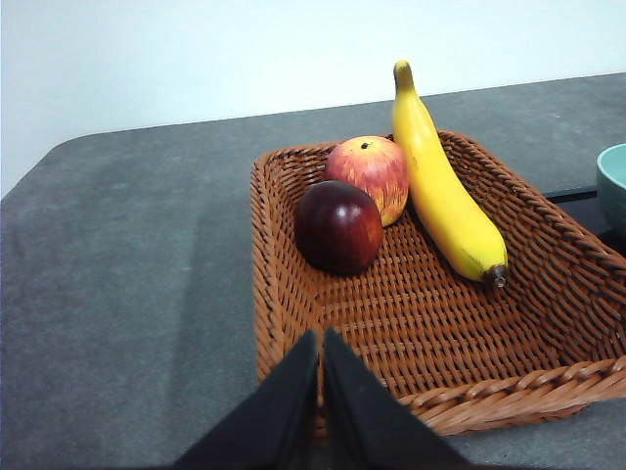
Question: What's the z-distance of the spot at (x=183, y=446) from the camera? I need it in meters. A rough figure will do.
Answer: 0.23 meters

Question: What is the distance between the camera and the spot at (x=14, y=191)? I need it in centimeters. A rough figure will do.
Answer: 52 centimeters

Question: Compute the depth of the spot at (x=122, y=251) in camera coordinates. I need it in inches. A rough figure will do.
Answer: 15 inches

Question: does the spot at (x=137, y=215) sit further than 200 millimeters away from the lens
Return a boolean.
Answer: True

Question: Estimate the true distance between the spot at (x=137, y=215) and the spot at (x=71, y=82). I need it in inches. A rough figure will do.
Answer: 12 inches

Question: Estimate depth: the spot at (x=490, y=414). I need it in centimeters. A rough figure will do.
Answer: 18 centimeters

